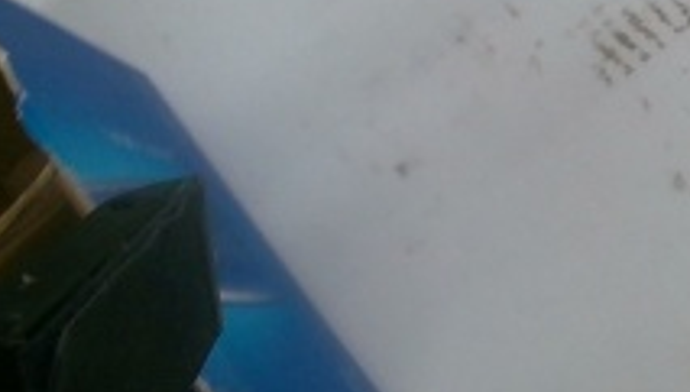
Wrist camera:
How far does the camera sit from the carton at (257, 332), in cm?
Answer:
Maybe 29 centimeters.
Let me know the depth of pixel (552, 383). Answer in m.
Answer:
Its depth is about 0.35 meters.
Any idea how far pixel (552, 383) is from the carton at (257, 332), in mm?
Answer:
Roughly 155 millimeters.
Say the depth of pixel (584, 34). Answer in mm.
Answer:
That's 354 millimeters.
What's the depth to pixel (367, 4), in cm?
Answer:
That's 38 centimeters.
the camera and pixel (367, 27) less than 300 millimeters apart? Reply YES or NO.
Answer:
NO
